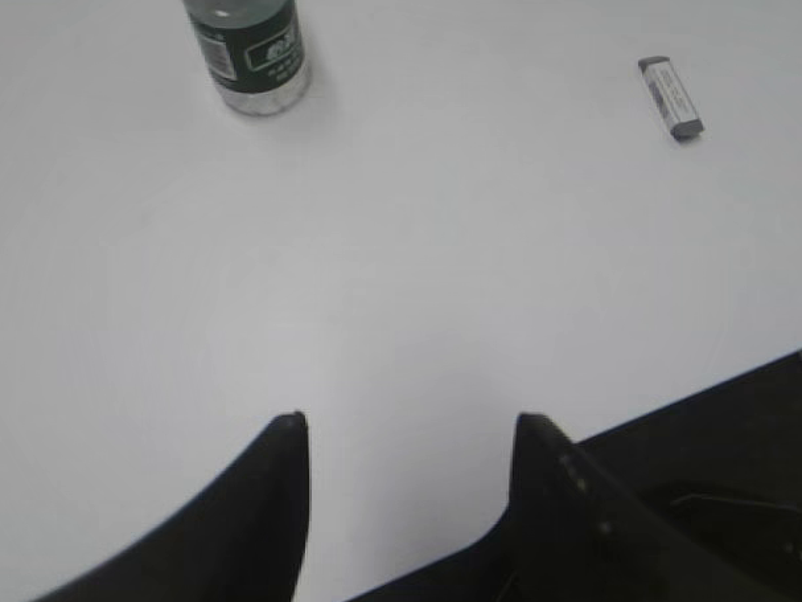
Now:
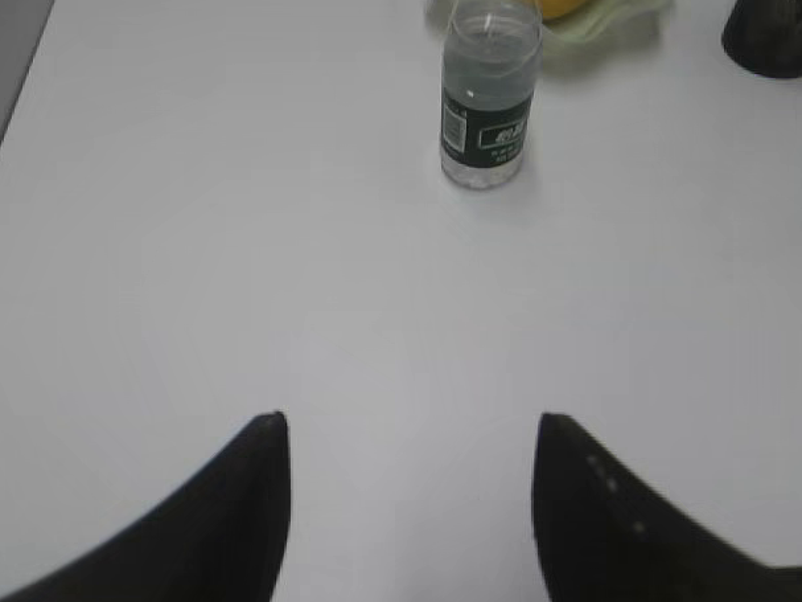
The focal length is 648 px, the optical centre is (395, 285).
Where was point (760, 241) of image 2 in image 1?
[567, 95]
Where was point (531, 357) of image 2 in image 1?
[374, 286]
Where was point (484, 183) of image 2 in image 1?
[275, 106]
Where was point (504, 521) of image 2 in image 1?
[388, 463]
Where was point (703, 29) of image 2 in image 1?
out of view
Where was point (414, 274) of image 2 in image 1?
[227, 232]
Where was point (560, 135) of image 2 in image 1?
[344, 28]
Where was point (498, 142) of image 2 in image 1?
[271, 59]
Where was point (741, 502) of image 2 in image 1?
[602, 365]
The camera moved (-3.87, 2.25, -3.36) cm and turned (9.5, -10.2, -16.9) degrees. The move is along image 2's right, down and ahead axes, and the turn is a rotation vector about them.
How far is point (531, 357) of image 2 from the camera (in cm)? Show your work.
Match in image 1: (374, 286)
Lens distortion: small
With the camera's turn undone = (374, 286) rotated by (-9.5, 10.2, 16.9) degrees = (474, 405)
Shift in x = 474 − 531 = -57 px
Pixels from centre = 474 − 395 = 79 px
Depth = (focal length × move right − pixels from centre × move ahead) ÷ shift = (648 × (-3.87) − 79 × (-3.36)) ÷ (-57) = (-2507.76 − (-265.44)) ÷ (-57) = -2242.32 ÷ (-57) = 39.3 cm
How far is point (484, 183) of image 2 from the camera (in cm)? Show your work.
Match in image 1: (275, 106)
Lens distortion: small
With the camera's turn undone = (275, 106) rotated by (-9.5, 10.2, 16.9) degrees = (431, 208)
Shift in x = 431 − 484 = -53 px
Pixels from centre = 431 − 395 = 36 px
Depth = (focal length × move right − pixels from centre × move ahead) ÷ shift = (648 × (-3.87) − 36 × (-3.36)) ÷ (-53) = (-2507.76 − (-120.96)) ÷ (-53) = -2386.8 ÷ (-53) = 45.0 cm
